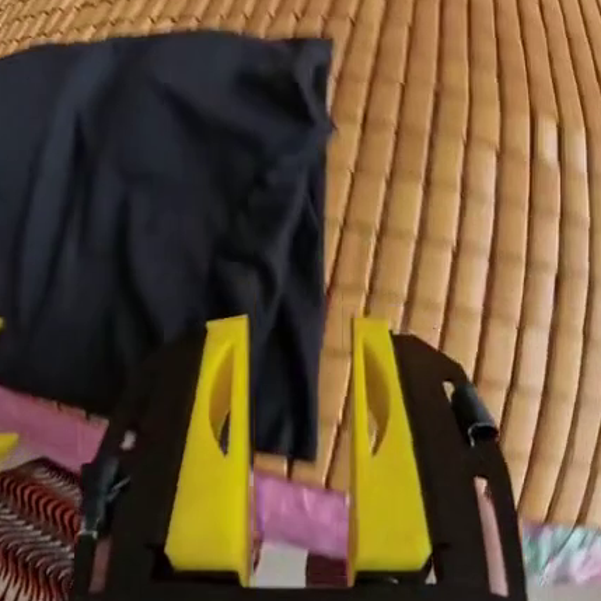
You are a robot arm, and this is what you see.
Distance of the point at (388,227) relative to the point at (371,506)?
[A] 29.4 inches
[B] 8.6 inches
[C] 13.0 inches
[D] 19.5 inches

[B] 8.6 inches

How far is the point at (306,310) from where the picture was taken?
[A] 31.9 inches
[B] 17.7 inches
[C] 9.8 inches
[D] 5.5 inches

[C] 9.8 inches

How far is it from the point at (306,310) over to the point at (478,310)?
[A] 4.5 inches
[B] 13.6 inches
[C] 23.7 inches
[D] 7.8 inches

[A] 4.5 inches

